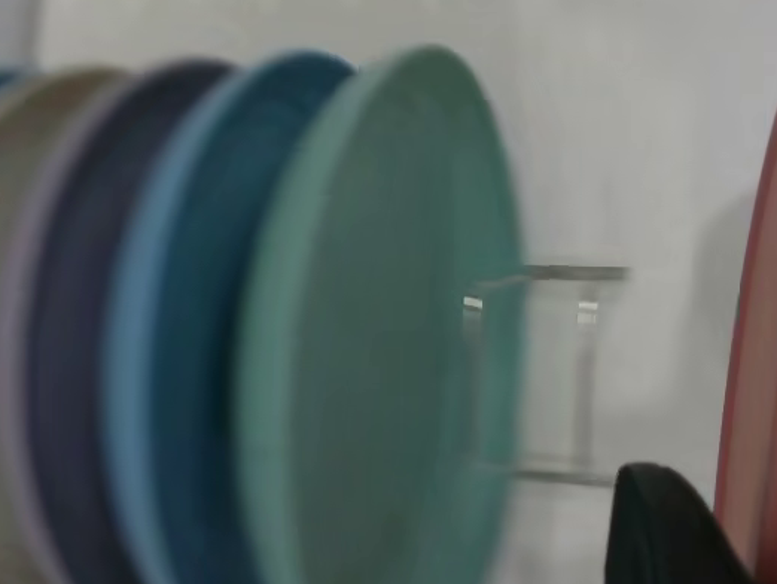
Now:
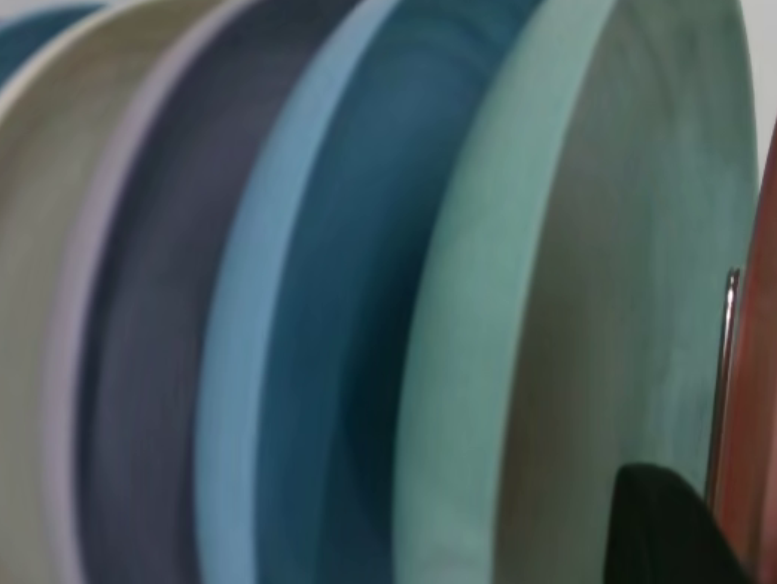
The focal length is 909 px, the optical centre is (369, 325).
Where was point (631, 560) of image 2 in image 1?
on the gripper
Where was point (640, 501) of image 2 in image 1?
on the gripper
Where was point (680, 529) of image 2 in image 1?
on the gripper
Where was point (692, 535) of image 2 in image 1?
on the gripper
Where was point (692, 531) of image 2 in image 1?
on the gripper
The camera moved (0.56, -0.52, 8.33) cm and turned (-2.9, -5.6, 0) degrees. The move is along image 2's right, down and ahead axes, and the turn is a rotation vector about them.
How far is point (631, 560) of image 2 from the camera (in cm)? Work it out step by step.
Same point in image 1: it moves with the camera, so can't triangulate
Depth ≈ 10.4 cm
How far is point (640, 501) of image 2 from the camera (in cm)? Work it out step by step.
Same point in image 1: it moves with the camera, so can't triangulate
Depth ≈ 11.4 cm
